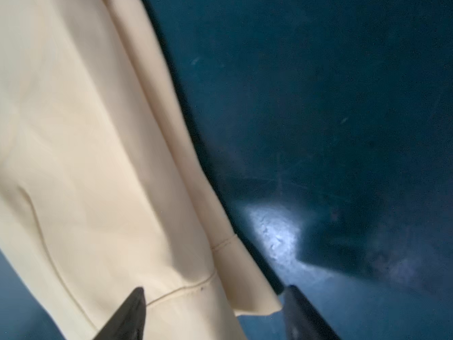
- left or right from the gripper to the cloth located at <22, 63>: left
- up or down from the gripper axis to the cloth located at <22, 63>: up
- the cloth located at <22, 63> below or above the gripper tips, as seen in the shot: above
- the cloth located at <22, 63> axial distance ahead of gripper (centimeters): 6.4
